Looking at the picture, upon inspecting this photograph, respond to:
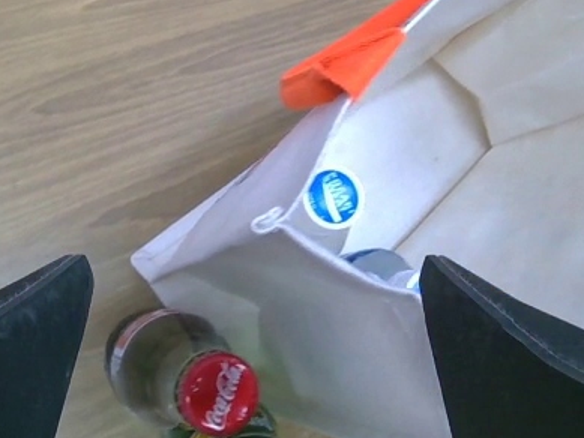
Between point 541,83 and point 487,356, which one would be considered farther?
point 541,83

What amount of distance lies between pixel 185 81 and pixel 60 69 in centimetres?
9.4

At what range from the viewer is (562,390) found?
3.05 inches

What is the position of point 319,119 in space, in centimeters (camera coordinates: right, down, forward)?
(1.1, -4.0, 23.6)

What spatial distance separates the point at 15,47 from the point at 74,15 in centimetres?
5.1

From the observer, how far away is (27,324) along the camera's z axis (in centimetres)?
11.2

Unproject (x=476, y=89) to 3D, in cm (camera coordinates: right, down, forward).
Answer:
(15.7, -11.1, 49.8)

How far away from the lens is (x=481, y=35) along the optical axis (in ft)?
1.54

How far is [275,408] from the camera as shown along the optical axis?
15.66 inches

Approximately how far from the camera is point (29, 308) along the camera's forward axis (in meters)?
0.11

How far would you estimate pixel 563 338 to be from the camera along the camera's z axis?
3.59 inches

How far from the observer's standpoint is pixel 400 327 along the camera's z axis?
24.3cm

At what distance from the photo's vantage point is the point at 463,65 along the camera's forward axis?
0.50 m

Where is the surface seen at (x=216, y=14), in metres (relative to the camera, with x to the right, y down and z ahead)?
(-0.063, -0.172, 0.485)

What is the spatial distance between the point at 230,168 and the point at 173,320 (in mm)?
204

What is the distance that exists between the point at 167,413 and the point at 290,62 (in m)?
0.34

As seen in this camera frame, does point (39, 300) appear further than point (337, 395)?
No

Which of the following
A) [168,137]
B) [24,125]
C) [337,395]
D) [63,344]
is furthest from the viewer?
[168,137]

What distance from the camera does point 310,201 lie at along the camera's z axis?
0.26 metres

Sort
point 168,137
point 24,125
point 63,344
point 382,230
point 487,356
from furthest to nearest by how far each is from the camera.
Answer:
point 382,230, point 168,137, point 24,125, point 63,344, point 487,356

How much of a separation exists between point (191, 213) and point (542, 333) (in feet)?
1.22

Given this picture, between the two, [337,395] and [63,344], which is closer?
[63,344]
